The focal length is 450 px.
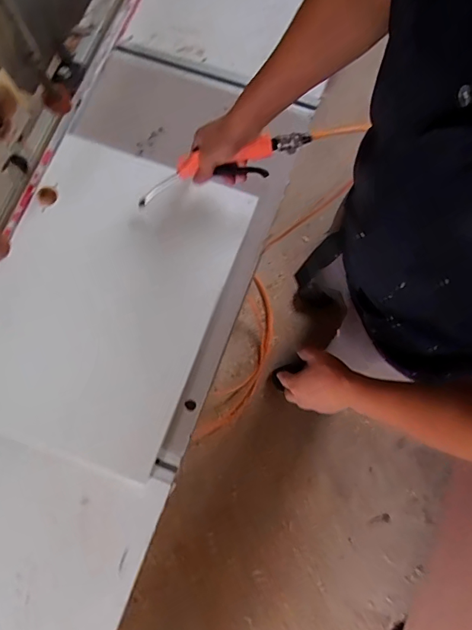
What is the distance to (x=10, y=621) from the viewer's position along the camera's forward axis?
2.048ft

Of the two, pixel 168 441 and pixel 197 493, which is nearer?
pixel 168 441

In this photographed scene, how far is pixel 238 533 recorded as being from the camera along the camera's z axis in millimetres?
1357

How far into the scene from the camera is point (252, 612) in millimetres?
1311

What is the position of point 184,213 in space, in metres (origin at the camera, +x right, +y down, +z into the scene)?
(-0.087, -0.170, 0.754)

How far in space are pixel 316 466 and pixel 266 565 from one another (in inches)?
12.66

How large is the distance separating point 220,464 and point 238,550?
25.2 centimetres

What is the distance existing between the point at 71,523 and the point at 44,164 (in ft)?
1.874

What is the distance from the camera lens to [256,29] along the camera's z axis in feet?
2.786

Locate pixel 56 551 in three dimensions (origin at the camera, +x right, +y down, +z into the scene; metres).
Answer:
(-0.259, 0.340, 0.648)

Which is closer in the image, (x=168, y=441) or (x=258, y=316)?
(x=168, y=441)

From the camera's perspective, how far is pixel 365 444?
4.621ft

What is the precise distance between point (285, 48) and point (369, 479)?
1.234 metres

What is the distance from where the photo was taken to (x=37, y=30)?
128.9cm

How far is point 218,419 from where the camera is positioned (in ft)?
4.669

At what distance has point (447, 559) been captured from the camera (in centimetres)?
107.0

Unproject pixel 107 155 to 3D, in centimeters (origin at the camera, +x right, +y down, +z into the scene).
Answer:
(-22.1, -27.3, 77.1)

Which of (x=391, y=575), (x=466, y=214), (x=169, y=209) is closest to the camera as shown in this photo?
(x=466, y=214)

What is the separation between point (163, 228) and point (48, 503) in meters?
0.462

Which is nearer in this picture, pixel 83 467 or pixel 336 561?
pixel 83 467

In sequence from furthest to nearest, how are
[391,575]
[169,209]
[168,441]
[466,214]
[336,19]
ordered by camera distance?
1. [391,575]
2. [169,209]
3. [168,441]
4. [336,19]
5. [466,214]

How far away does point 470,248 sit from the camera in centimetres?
29.2

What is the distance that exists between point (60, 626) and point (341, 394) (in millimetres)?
500
